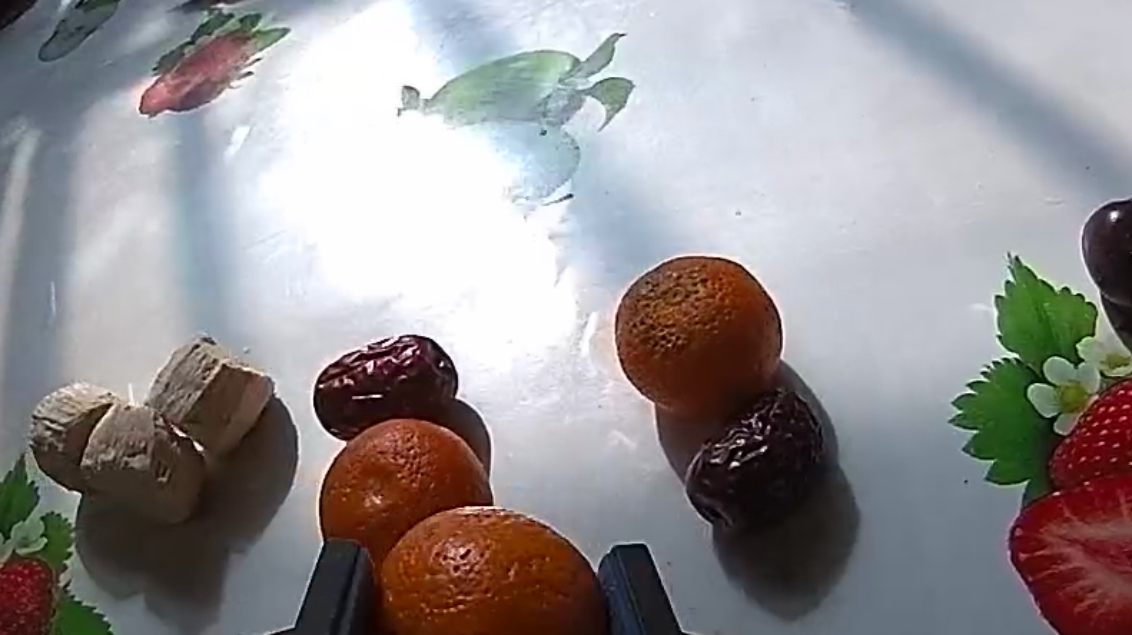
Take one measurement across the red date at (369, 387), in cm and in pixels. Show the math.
Physical size: about 3.2 cm
Edge pixels: (314, 399), (455, 369)
Size in the image = sqrt((455 - 314)^2 + (399 - 369)^2) = 144 px
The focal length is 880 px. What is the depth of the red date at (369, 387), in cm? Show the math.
Distance = focal length * physical size / size in the image = 880 * 3.2 / 144 = 19.6 cm
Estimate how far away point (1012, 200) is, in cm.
17.3
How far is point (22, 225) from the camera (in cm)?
33.4
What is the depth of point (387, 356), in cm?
18.6
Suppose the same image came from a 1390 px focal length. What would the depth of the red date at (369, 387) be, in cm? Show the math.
Distance = focal length * physical size / size in the image = 1390 * 3.2 / 144 = 30.9 cm
